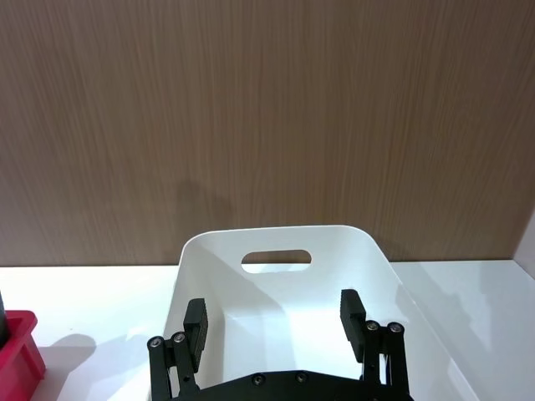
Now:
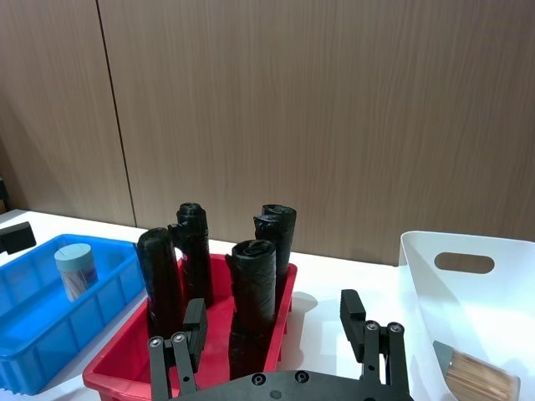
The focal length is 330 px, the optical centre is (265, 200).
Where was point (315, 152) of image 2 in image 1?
[74, 128]
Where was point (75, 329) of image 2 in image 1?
out of view
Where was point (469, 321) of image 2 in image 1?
[290, 332]
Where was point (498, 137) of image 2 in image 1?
[305, 91]
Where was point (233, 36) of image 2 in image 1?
out of view
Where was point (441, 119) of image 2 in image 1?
[233, 69]
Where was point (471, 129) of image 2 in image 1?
[272, 83]
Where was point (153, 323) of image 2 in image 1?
out of view
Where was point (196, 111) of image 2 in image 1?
out of view
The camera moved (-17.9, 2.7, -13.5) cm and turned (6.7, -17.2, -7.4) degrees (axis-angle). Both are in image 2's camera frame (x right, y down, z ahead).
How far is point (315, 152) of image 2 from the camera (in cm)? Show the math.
Match in image 1: (74, 128)
Lens distortion: small
Without the rotation = (74, 128) rotated by (-6.7, 17.2, 7.4) degrees = (199, 158)
Shift in x = 199 − 315 = -116 px
Pixels from centre = 199 − 265 = -66 px
Depth = (focal length × move right − pixels from centre × move ahead) ÷ shift = (330 × (-17.9) − (-66) × (-13.5)) ÷ (-116) = (-5907 − 891) ÷ (-116) = -6798 ÷ (-116) = 58.6 cm
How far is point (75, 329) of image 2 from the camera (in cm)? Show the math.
Match in image 1: out of view, so can't triangulate
Depth ≈ 40.8 cm
